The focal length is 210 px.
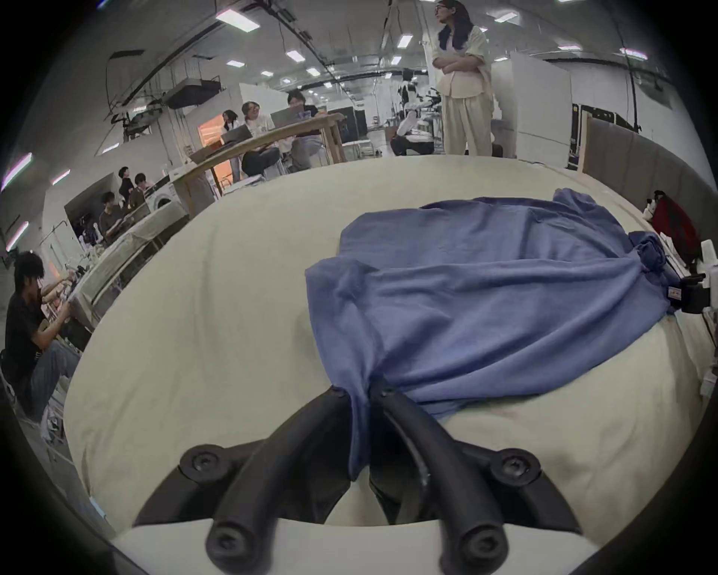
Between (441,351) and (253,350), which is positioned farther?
(253,350)

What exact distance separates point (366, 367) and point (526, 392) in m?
0.114

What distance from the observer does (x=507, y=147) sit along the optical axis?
213.4 cm

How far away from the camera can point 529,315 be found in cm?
13.6

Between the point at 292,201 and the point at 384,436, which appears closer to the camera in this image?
the point at 384,436

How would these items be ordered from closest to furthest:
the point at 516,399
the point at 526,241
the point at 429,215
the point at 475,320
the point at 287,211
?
the point at 516,399
the point at 475,320
the point at 526,241
the point at 429,215
the point at 287,211

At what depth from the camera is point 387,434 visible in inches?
2.86

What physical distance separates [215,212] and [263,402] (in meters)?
0.781

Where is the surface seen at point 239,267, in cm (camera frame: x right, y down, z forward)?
(-18.9, -3.3, 29.9)

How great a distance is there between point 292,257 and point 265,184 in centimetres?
70.1

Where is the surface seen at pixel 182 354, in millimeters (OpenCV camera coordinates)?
(-210, 78, 187)

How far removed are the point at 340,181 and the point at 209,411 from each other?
595 millimetres

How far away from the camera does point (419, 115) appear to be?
2573 mm

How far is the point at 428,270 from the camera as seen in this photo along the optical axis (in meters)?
0.181

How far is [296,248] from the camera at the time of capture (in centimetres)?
30.4

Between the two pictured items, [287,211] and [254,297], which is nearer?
[254,297]

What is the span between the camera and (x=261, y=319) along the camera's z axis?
209mm

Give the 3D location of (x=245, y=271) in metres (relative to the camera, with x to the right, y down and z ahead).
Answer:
(-0.168, -0.024, 0.285)

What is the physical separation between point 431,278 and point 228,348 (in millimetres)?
210

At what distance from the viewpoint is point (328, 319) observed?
0.491 feet

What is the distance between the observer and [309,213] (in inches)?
15.75

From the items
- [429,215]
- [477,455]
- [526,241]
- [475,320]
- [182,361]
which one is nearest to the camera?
[477,455]

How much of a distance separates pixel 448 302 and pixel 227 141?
2257 mm
